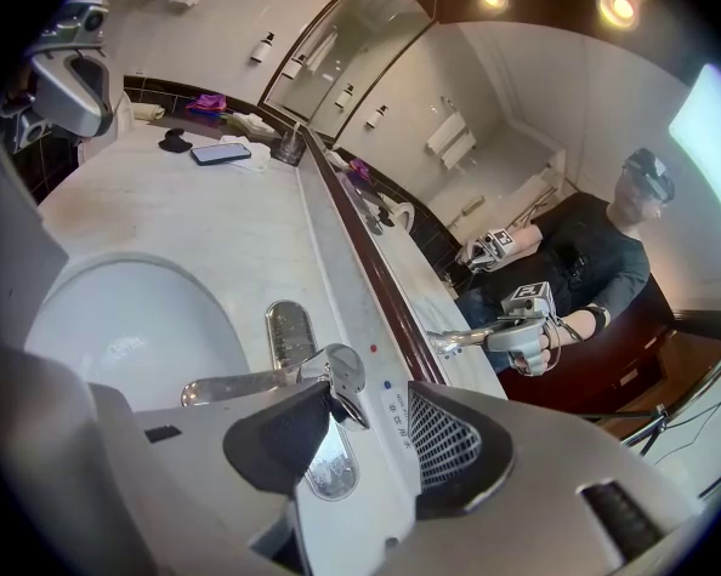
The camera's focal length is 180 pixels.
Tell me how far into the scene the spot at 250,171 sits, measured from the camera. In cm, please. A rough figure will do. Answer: 44 cm
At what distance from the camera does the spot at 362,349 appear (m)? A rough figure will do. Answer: 0.26 m
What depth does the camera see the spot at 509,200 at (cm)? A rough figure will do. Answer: 114 cm
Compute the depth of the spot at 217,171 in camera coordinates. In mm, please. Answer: 351 mm
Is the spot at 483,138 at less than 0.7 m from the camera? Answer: nope
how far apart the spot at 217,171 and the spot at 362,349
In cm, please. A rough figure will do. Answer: 54 cm
